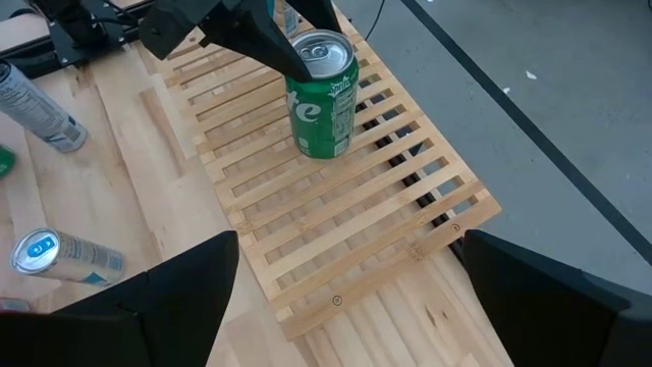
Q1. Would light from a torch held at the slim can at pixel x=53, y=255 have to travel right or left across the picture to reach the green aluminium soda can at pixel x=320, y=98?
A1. right

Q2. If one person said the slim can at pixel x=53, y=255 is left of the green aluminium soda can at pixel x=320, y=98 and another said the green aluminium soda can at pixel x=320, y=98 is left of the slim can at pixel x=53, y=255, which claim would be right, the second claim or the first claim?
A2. the first claim

